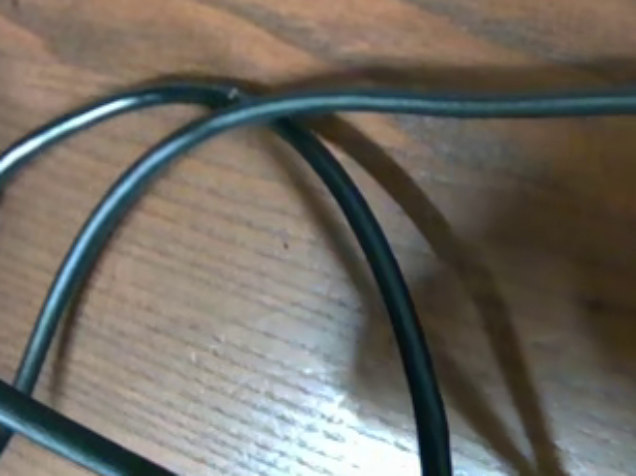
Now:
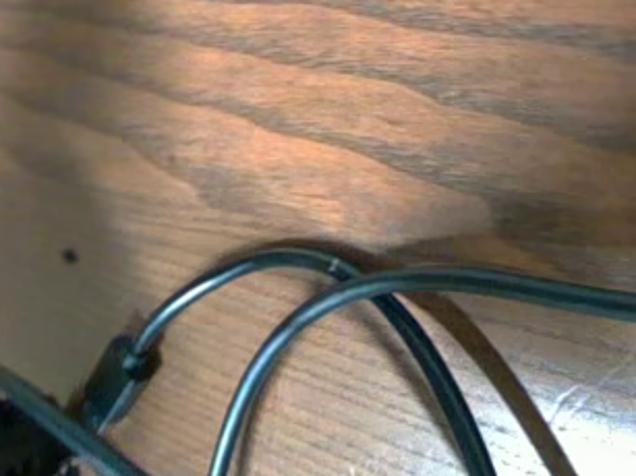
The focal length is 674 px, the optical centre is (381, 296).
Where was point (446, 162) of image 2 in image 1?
[337, 39]
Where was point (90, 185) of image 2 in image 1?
out of view
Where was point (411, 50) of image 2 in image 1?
out of view
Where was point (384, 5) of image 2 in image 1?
out of view
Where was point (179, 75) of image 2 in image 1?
out of view
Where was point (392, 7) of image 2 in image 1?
out of view
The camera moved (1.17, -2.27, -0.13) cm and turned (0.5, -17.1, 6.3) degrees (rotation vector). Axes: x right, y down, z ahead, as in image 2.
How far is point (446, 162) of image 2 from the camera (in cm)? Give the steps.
In image 1: (337, 39)
Lens distortion: small
Without the rotation = (337, 39) rotated by (-0.5, 17.1, -6.3) degrees = (512, 36)
Parallax in y = 36 − 162 = -126 px
Pixels from centre = 36 − 296 = -260 px
Depth = (focal length × move down − pixels from centre × move ahead) / parallax = (674 × (-2.27) − (-260) × (-0.13)) / (-126) = (-1529.98 − 33.8) / (-126) = -1563.78 / (-126) = 12.4 cm
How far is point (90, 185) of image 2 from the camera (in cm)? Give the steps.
In image 1: out of view, so can't triangulate
Depth ≈ 19.1 cm
